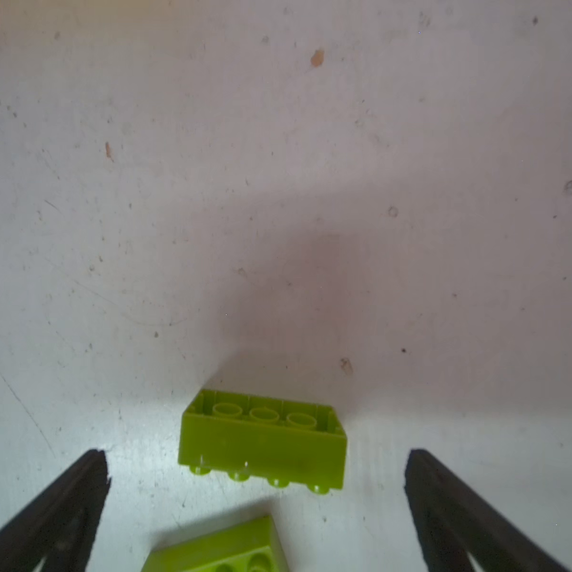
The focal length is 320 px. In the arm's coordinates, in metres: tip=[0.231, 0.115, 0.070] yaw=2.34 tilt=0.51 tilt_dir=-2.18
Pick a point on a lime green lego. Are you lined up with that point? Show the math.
Lime green lego: pixel (247, 435)
Where the gripper would land: (258, 426)
Gap right in the image: about -0.005 m
Gap up in the image: about -0.004 m
Image right, in the arm's axes = (cos(yaw), sin(yaw)) = (cos(2.34), sin(2.34)) = (-0.696, 0.718)
Image up, in the arm's axes = (-sin(yaw), cos(yaw)) = (-0.718, -0.696)
Move = gap right * image right + gap up * image up = -0.005 * (-0.696, 0.718) + (-0.004) * (-0.718, -0.696) = (0.006, -0.001) m
New position = tip + move = (0.231, 0.115) + (0.006, -0.001) = (0.237, 0.114) m
Distance to move = sqrt(0.006^2 + (-0.001)^2) = 0.006 m
Lined up (within 0.02 m)? 0.006 < 0.02, so yes
